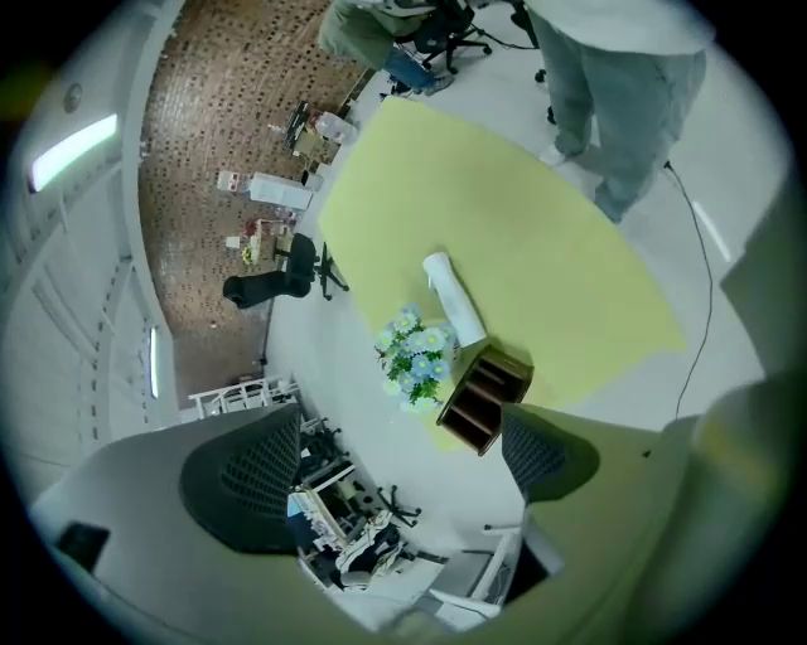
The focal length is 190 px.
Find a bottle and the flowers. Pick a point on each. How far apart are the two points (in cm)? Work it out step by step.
Bottle: at (455, 296), depth ≈ 35.4 cm
Flowers: at (415, 353), depth ≈ 31.3 cm
Difference across the image ≈ 12.7 cm
Depth difference = 35.4 − 31.3 = 4.1 cm
Straight-line distance = √(difference across the image² + depth difference²) = √(12.7² + 4.1²) = 13.3 cm
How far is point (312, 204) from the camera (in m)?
2.268
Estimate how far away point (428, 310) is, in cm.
44.8
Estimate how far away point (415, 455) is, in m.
1.526
